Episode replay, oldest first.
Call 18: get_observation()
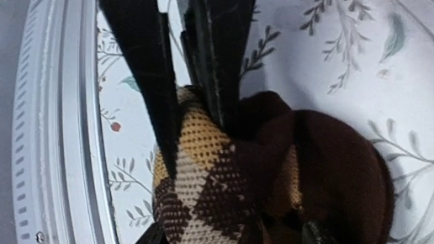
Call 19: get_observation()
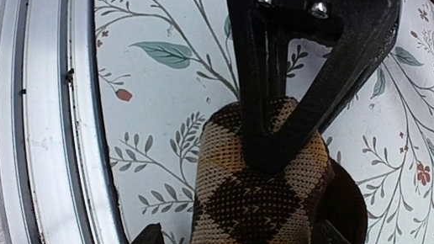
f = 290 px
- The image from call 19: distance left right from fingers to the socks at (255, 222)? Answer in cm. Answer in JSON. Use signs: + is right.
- {"right_cm": 0.6}
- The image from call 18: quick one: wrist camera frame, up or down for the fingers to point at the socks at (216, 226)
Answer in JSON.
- {"estimate": "up"}
